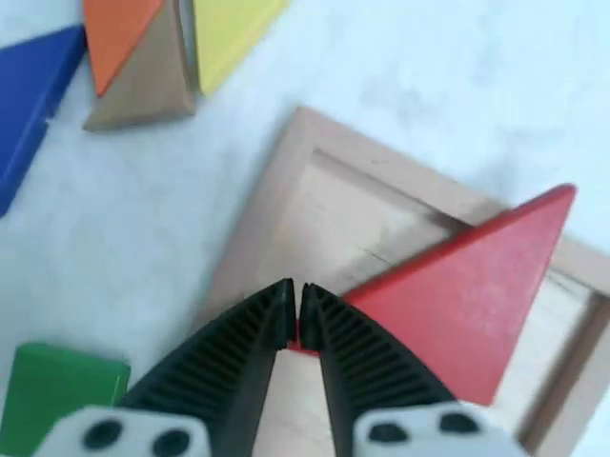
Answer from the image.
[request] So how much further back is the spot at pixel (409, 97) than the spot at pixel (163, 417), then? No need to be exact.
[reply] 6 cm
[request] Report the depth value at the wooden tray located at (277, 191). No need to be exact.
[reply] 13 cm
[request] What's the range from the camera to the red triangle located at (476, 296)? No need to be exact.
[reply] 13 cm
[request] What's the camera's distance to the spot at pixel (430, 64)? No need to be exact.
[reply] 13 cm
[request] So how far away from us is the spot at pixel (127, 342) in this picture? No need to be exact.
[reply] 14 cm
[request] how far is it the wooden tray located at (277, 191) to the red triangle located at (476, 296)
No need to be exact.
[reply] 7 cm
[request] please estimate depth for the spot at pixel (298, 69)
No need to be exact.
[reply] 13 cm
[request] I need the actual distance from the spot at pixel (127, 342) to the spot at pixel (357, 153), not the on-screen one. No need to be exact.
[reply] 10 cm
